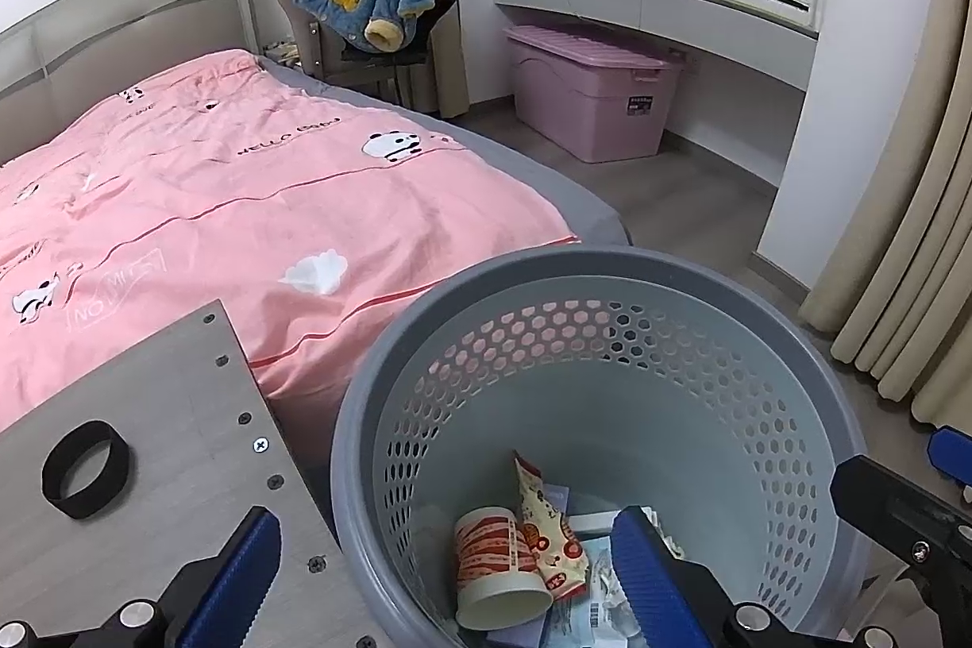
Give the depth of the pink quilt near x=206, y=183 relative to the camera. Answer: 0.552 m
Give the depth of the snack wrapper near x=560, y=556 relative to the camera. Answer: 0.362 m
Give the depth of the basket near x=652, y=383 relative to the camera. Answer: 0.326 m
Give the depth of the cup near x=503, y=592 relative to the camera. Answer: 0.315 m
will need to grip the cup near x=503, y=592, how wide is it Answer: 0.057 m
